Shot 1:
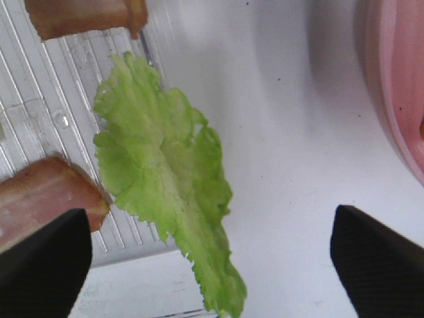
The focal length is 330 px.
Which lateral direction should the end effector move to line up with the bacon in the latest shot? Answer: left
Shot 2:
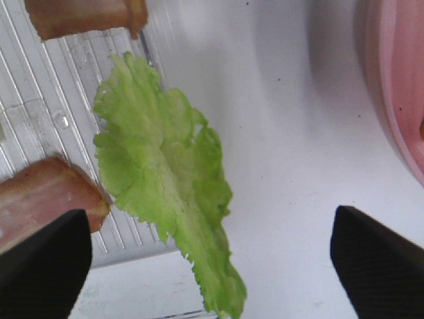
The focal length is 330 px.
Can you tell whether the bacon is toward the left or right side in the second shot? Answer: left
